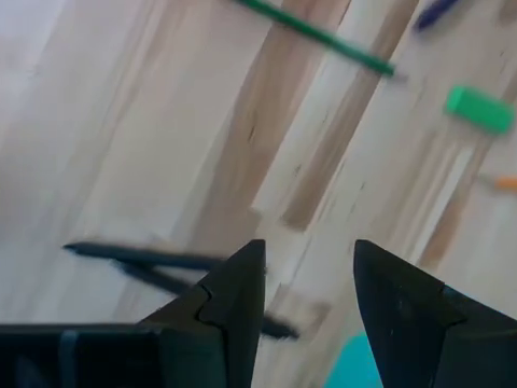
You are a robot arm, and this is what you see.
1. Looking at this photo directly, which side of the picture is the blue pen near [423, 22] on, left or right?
Right.
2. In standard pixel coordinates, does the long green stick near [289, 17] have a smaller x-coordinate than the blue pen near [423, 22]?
Yes.
